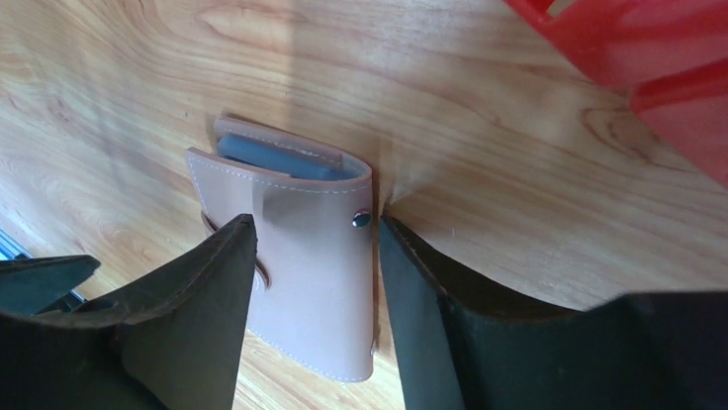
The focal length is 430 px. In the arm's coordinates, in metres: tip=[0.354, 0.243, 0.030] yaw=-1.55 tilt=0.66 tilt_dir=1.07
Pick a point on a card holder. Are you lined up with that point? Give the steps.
Card holder: pixel (290, 181)
Spot straight below the gripper: (305, 223)
Gap right in the picture ≈ -0.007 m
Gap up in the picture ≈ 0.015 m
Picture right, in the arm's axes = (cos(yaw), sin(yaw)) = (cos(-1.55), sin(-1.55)) = (0.021, -1.000)
Picture up, in the arm's axes = (-sin(yaw), cos(yaw)) = (1.000, 0.021)
Move = gap right · picture right + gap up · picture up = -0.007 · (0.021, -1.000) + 0.015 · (1.000, 0.021) = (0.015, 0.007) m
Target = tip + move = (0.354, 0.243) + (0.015, 0.007) = (0.369, 0.250) m
Length of the move = √(0.015² + 0.007²) = 0.017 m
Lined up (within 0.02 m)? 0.017 < 0.02, so yes
